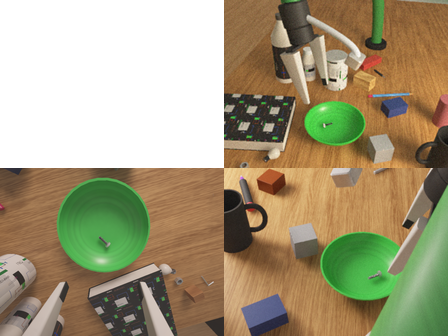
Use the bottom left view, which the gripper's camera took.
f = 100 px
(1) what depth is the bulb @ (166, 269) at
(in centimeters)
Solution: 21.8 cm
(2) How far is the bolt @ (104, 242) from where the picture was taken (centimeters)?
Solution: 19.5 cm
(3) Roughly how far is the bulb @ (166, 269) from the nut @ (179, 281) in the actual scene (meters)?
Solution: 0.079 m
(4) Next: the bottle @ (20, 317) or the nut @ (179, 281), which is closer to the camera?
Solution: The bottle
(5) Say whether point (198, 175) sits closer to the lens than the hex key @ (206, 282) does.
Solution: Yes
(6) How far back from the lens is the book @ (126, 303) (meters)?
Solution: 0.230 m
